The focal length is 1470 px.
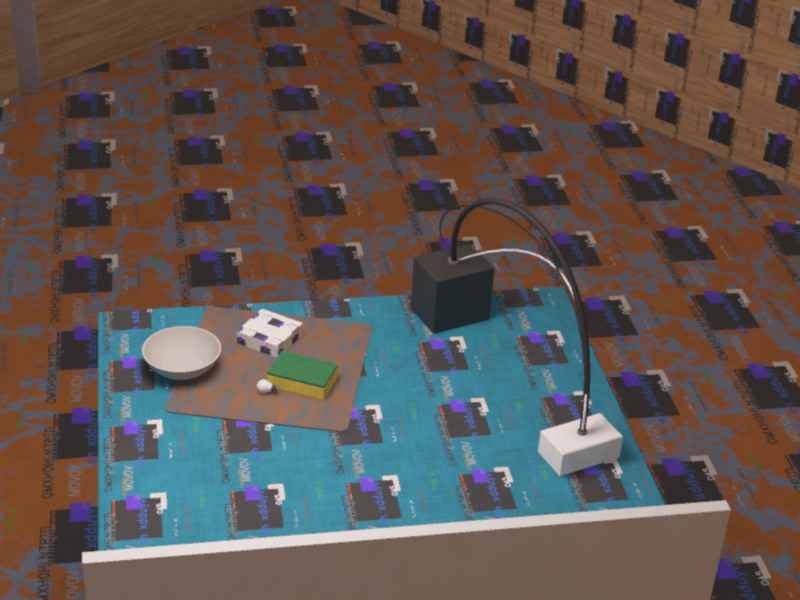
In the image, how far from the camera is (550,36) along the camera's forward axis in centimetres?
559.9

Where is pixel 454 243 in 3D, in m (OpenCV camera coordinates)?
(0.097, -0.100, 2.621)

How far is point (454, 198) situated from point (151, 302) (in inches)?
45.24

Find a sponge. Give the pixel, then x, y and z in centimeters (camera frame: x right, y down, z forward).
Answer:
(302, 374), at (-16.6, 12.7, 251.2)

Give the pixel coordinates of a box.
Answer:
(269, 333)

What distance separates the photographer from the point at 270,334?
102.80 inches

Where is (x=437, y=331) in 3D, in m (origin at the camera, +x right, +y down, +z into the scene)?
(0.068, 0.057, 2.687)

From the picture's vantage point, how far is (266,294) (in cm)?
442.8

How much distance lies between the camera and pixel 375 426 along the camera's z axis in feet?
8.07

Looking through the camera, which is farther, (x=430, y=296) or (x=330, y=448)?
(x=430, y=296)

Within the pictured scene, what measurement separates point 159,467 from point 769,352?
2.44 m

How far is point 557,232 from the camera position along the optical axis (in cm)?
480.8

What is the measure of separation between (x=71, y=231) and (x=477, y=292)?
2323mm

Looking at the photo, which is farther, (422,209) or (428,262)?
(422,209)

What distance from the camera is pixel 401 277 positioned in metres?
4.54

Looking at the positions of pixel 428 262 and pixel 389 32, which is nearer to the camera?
pixel 428 262

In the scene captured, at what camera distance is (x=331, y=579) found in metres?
2.04

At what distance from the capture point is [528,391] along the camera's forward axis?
8.396 ft

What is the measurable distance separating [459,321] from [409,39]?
137.81 inches
